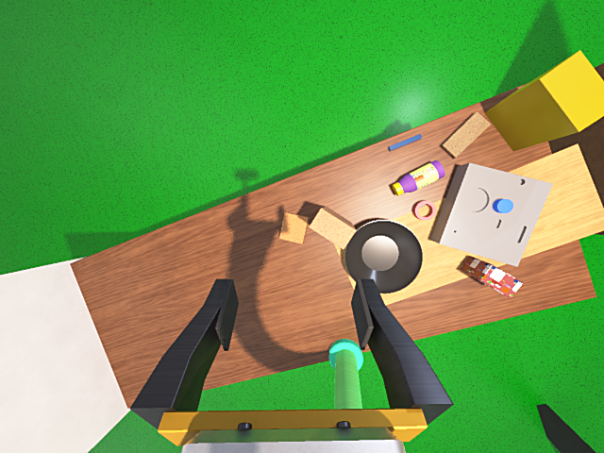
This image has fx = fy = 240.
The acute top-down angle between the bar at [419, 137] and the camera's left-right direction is 21 deg.
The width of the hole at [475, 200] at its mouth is 5.4 cm.
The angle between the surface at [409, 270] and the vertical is 44 deg.
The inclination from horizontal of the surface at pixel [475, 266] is 90 deg.
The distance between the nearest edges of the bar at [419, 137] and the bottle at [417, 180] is 6.1 cm.
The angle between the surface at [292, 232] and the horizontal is 0 deg.
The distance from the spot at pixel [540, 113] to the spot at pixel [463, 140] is 12.9 cm.
